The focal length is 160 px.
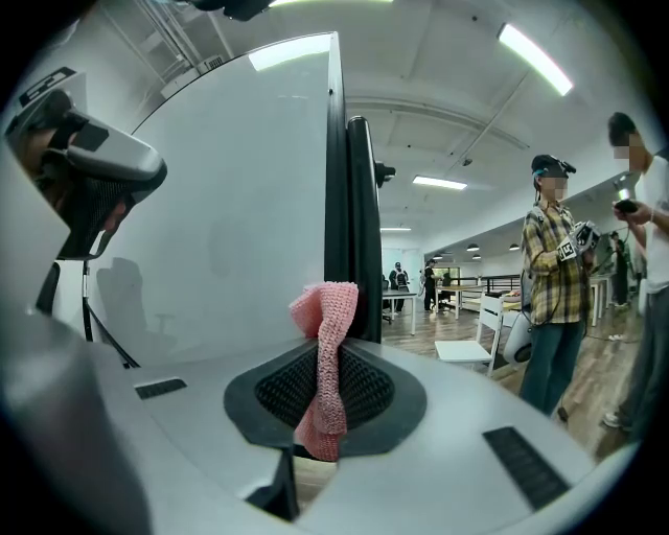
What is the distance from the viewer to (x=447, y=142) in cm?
222.3

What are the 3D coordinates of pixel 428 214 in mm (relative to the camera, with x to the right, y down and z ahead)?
(3114, -1571, 4565)

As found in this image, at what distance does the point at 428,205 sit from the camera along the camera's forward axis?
4.48 metres

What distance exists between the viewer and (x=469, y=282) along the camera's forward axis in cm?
387.8

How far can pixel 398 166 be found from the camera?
10.522 ft

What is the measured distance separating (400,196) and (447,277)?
114.77 inches

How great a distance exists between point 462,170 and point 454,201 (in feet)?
4.89

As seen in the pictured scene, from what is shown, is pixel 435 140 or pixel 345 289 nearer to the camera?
pixel 345 289

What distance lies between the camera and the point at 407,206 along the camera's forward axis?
4.76 m

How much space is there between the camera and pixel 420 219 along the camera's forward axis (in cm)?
460.9

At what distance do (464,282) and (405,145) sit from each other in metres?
4.27

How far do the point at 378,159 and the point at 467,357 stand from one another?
12.079ft

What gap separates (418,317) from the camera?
367.2 cm

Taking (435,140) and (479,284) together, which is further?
(479,284)

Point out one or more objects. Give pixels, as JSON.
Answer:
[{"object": "pink knitted cloth", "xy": [324, 355]}]

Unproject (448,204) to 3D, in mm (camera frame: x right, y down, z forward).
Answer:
(3551, -1789, 4011)

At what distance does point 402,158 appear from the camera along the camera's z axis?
9.609ft
